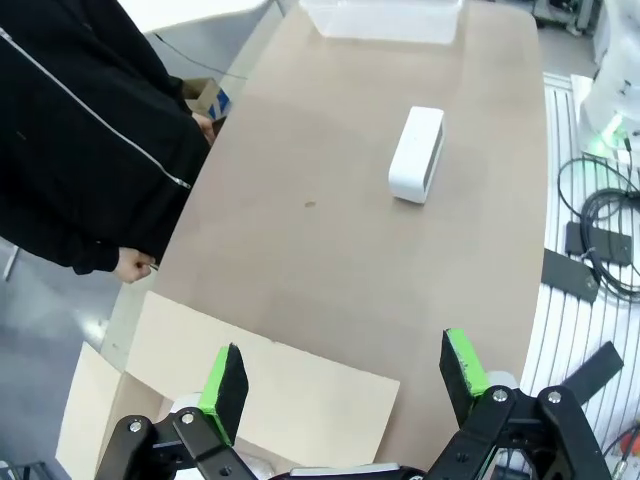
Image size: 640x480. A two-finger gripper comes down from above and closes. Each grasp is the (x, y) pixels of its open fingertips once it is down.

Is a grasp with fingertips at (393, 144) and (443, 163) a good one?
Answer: Yes

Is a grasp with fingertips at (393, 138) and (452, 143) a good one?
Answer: Yes

